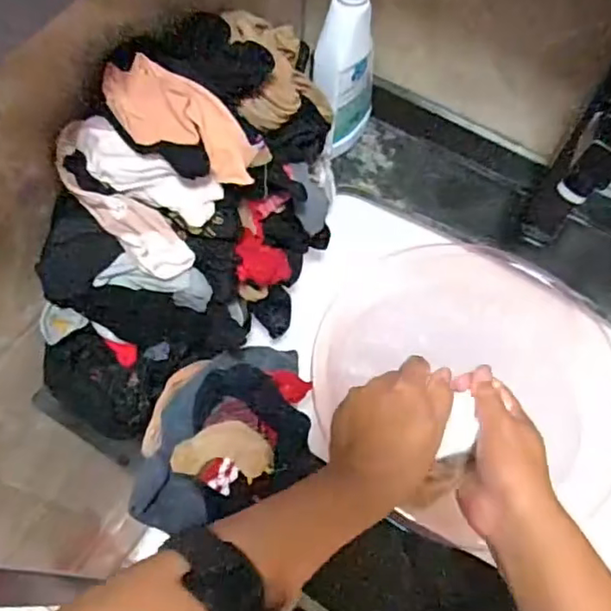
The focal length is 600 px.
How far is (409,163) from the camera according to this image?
72.9 centimetres

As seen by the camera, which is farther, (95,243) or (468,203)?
(468,203)

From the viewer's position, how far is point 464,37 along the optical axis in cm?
62.6

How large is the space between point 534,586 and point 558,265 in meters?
0.392

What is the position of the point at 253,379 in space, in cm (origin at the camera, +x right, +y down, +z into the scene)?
(-4.7, 6.6, 54.1)

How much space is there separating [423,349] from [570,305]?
6.56 inches

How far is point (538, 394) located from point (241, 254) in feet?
1.184

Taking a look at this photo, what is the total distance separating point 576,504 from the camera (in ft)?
1.973

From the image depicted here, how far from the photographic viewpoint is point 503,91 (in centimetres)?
63.7

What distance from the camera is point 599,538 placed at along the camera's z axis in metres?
0.583

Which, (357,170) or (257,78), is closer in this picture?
(257,78)

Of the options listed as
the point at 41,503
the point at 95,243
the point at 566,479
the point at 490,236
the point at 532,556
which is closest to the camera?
the point at 532,556

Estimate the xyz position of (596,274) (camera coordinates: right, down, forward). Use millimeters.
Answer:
(322, -35, 657)

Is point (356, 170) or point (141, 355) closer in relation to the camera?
point (141, 355)

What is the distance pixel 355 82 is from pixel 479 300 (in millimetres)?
281

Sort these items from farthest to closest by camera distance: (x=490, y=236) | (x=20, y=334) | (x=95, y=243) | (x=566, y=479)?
(x=490, y=236) > (x=566, y=479) > (x=20, y=334) > (x=95, y=243)

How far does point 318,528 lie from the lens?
0.398 metres

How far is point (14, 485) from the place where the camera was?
2.204 ft

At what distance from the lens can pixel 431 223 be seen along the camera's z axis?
69.3 centimetres

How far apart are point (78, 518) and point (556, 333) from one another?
68.2 centimetres

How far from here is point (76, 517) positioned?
2.792 feet

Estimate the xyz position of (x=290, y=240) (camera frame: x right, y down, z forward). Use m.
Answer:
(-0.015, -0.064, 0.587)

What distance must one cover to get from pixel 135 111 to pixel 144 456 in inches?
11.82
